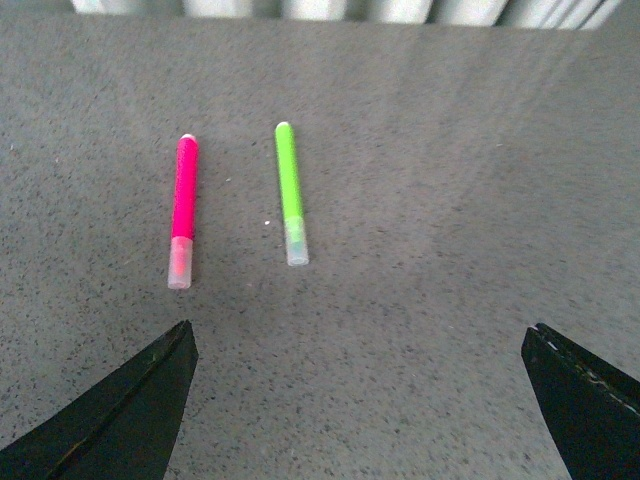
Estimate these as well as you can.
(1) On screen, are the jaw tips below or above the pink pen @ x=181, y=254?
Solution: below
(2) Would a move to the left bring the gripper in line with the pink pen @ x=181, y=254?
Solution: yes
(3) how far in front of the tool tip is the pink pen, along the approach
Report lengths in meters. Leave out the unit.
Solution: 0.163
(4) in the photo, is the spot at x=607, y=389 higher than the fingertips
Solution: no
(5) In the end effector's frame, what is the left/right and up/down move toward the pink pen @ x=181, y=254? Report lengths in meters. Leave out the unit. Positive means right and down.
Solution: -0.107, 0.077
